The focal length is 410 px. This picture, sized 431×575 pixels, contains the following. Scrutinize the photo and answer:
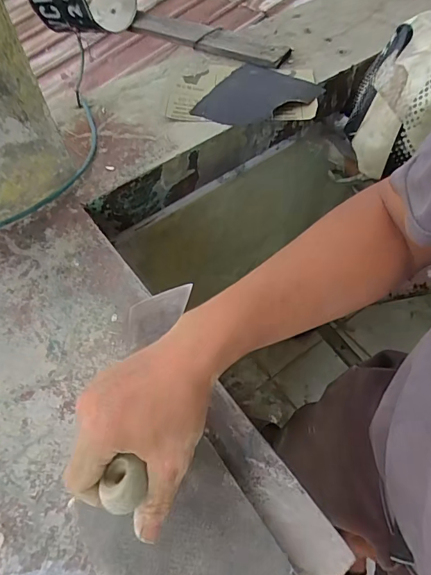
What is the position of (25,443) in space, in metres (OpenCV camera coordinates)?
(-0.159, 0.131, 0.348)

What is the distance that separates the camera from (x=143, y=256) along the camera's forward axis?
2.385 feet

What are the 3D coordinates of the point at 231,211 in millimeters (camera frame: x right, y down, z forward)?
(33, -153, 804)

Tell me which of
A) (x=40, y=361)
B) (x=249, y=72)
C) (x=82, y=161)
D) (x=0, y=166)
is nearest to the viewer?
(x=40, y=361)

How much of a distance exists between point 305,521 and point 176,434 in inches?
5.30

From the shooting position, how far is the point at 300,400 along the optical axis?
117.1cm

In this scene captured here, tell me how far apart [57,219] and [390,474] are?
437mm

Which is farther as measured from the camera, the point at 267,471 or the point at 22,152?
the point at 22,152

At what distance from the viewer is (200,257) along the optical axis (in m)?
0.848

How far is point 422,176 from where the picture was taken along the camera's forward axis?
0.883 feet

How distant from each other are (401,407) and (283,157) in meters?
0.549

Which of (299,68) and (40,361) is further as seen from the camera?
(299,68)

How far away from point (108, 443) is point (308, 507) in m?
0.166

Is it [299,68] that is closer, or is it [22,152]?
[22,152]

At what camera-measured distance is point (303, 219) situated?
92.1 centimetres

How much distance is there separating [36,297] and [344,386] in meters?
0.435

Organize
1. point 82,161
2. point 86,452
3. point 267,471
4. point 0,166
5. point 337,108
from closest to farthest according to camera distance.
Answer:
point 86,452 < point 267,471 < point 0,166 < point 82,161 < point 337,108

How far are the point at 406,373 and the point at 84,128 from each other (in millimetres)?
516

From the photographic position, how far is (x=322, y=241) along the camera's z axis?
11.92 inches

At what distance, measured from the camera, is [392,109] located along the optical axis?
21.23 inches

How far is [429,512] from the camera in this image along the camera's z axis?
0.295 meters

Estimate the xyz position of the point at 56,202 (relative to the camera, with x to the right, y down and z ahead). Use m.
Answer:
(-0.197, -0.106, 0.500)

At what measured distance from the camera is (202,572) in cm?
28.4
